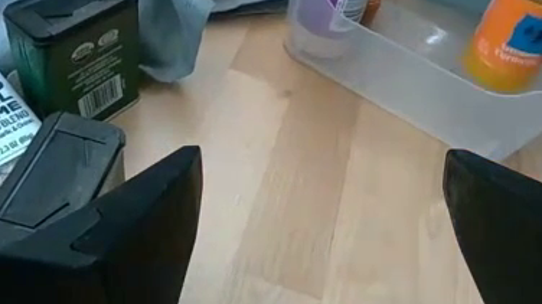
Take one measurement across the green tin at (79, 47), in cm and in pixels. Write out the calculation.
Real size ≈ 6.2 cm
Endpoints: (15, 61), (139, 36)
Size in pixels = √((139 − 15)² + (61 − 36)²) = 126 px
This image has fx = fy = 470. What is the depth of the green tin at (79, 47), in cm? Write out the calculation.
Depth = focal length × real size / size in pixels = 470 × 6.2 / 126 = 23.1 cm
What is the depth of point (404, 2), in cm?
41.7
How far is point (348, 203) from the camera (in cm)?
27.1
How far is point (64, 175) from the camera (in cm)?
16.0
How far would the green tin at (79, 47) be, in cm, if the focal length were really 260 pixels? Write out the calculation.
Depth = focal length × real size / size in pixels = 260 × 6.2 / 126 = 12.8 cm
